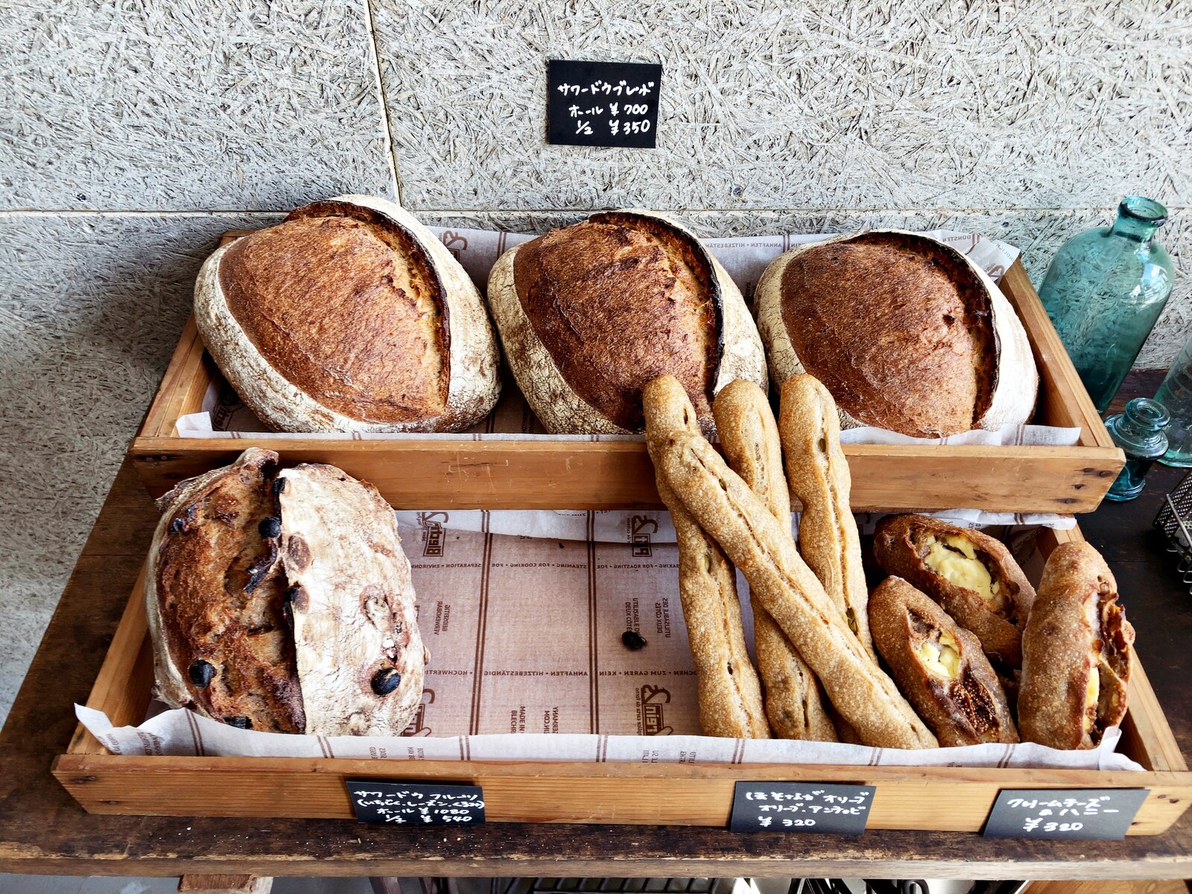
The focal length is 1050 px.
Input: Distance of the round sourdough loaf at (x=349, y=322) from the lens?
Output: 29.3 inches.
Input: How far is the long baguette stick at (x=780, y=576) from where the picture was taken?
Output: 26.0 inches.
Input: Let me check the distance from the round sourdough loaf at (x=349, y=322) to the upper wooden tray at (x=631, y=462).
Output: 8.7 inches.
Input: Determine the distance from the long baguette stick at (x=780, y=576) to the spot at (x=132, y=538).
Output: 20.1 inches.
